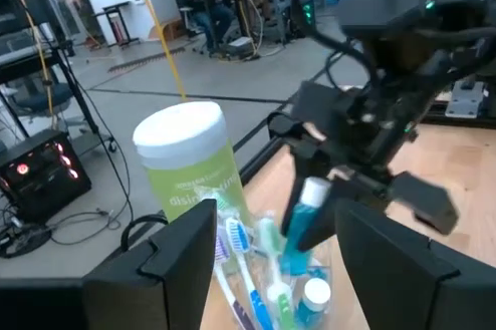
(1) Distance between end-effector fingertips and the small teal bottle seen at (294, 260)?
1. 0.20 m
2. 0.31 m
3. 0.12 m
Solution: 1
(2) need to line up on the green toothbrush seen at (278, 291), how much each way
1. right by 0.02 m / up by 0.15 m
2. right by 0.02 m / down by 0.15 m
Solution: 2
(3) How far ahead along the tool axis is the green toothbrush seen at (278, 291) from the TCP?
1. 0.12 m
2. 0.07 m
Solution: 1
